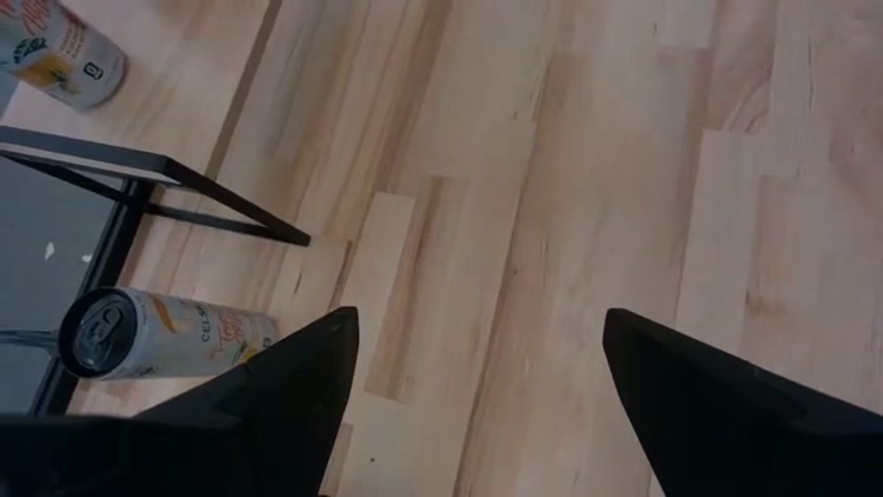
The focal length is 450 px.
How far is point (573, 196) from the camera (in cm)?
38.5
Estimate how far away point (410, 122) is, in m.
0.435
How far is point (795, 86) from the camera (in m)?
0.370
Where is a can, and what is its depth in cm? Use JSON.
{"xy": [135, 333], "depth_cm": 26.3}
